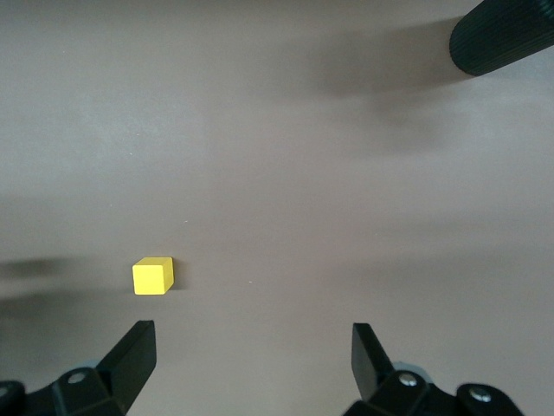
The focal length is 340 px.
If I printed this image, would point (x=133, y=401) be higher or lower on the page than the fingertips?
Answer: Lower
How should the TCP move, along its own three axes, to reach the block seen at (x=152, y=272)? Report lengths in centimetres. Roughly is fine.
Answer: Left: 19 centimetres, then down: 8 centimetres, then forward: 36 centimetres
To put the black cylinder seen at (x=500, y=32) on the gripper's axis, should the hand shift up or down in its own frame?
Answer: Up
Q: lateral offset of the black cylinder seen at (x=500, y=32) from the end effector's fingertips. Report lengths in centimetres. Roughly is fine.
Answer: Right: 28 centimetres
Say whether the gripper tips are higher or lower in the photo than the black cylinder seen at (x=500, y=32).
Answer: Lower
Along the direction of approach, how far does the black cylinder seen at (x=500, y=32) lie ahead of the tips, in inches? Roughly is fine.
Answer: 10 inches
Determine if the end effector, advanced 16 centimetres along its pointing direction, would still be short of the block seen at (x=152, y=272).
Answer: Yes
